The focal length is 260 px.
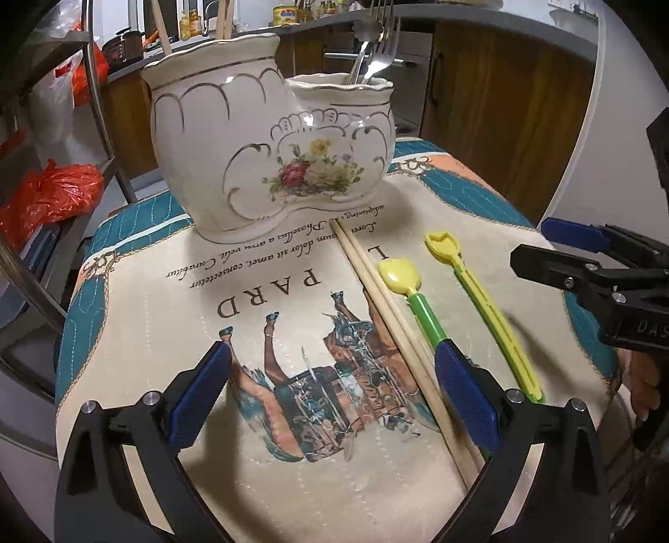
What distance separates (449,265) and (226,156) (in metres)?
0.153

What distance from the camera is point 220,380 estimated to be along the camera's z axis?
3.80 inches

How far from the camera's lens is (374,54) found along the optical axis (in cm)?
15.5

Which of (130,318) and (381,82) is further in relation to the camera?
(381,82)

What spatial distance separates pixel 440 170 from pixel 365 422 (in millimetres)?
257

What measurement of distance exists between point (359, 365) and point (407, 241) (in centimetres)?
9.7

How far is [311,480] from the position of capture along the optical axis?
82 millimetres

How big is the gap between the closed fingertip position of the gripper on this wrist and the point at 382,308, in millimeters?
34

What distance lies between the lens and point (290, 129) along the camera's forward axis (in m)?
0.131

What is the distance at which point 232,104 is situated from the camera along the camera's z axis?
10.0 cm

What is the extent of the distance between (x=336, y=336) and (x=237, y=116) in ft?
0.407

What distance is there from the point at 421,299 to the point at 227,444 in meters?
0.125

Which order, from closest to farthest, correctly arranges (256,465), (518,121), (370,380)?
(256,465) → (370,380) → (518,121)

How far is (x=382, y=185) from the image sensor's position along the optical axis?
22.5cm

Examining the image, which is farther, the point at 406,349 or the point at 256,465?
the point at 406,349

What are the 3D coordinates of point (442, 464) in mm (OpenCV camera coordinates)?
(50, 86, 84)

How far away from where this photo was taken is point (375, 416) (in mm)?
102

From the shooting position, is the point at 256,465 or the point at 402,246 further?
the point at 402,246

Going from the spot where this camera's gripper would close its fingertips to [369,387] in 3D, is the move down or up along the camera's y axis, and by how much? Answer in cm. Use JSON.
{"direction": "down", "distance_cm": 1.9}

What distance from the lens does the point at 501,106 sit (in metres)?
0.354

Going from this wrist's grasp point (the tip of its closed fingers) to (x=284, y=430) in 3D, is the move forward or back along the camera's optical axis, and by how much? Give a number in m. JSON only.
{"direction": "back", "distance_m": 0.033}

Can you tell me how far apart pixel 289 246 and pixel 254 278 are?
0.034 meters

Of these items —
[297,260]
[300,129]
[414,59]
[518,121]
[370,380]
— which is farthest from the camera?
[414,59]

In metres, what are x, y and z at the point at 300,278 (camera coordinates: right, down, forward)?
(-0.018, 0.003, 0.153)

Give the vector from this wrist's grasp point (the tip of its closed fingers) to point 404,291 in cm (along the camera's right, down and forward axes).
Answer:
(4.4, -2.4, 1.5)

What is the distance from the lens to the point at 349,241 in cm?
17.6

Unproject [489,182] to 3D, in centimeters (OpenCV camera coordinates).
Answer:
(36.2, -20.9, 47.8)
